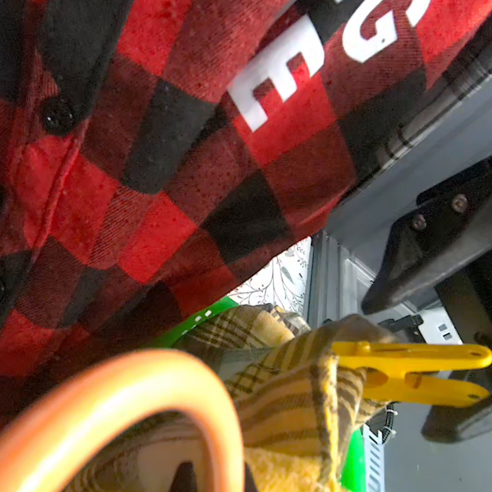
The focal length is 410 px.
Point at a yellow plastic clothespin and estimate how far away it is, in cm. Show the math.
Pixel: (401, 365)
Edges: (410, 402), (412, 344)
Size in pixels = sqrt((412 - 410)**2 + (402 - 344)**2) = 58 px
True size ~ 2.1 cm
Distance from the camera = focal length * true size / size in pixels = 410 * 2.1 / 58 = 14.8 cm
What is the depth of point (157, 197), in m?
0.160
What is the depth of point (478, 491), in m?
0.658
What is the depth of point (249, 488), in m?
0.083
